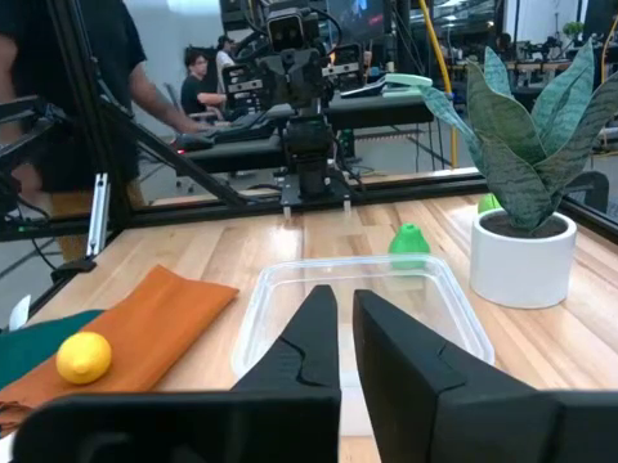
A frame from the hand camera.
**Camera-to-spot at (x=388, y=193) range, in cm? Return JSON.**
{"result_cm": 76.8}

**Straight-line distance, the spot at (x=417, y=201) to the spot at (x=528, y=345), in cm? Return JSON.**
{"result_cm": 42.0}

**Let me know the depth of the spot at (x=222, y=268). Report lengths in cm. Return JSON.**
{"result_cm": 57.0}

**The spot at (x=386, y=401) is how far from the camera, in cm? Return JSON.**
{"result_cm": 7.5}

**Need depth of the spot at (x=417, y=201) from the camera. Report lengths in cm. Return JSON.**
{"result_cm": 75.6}

